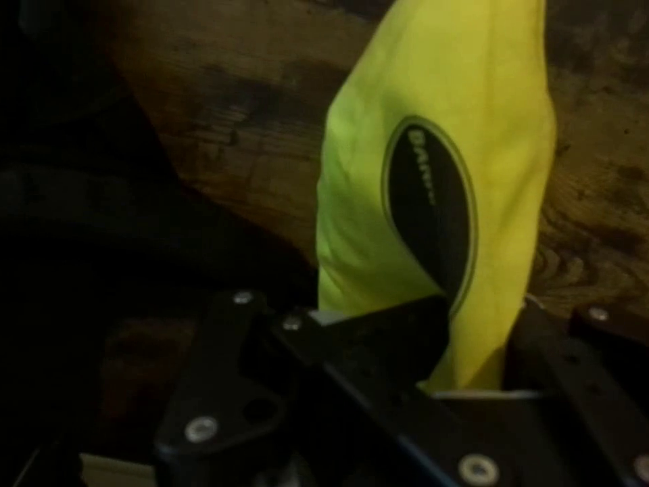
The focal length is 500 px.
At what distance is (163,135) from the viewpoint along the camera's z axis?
0.919ft

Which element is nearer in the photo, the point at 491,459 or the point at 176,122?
the point at 491,459

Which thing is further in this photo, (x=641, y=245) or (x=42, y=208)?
(x=641, y=245)

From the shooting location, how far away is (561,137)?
27.2 centimetres

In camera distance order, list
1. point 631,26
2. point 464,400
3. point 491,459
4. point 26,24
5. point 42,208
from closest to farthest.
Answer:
1. point 491,459
2. point 464,400
3. point 42,208
4. point 26,24
5. point 631,26

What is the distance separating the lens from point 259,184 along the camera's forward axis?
286 millimetres

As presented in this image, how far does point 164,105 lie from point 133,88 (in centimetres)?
1.8

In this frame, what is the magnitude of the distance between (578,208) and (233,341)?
0.245m

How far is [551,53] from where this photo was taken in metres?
0.261

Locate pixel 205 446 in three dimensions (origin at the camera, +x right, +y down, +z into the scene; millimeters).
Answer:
(-19, 32, 80)

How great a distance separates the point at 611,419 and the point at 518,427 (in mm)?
15

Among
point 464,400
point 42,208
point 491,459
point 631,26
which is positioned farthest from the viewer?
point 631,26

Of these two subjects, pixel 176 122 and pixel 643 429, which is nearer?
pixel 643 429

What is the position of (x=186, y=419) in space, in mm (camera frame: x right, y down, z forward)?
(-24, 30, 86)

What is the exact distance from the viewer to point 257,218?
0.291m

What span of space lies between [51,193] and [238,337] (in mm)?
116

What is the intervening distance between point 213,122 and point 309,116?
5.2cm

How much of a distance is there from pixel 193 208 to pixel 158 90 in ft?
0.302

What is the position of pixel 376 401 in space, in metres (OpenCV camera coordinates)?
(0.009, 0.027, 0.083)

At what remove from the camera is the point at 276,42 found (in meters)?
0.265

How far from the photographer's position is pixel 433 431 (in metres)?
0.075

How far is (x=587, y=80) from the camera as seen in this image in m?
0.264

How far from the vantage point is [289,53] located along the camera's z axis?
0.873 feet
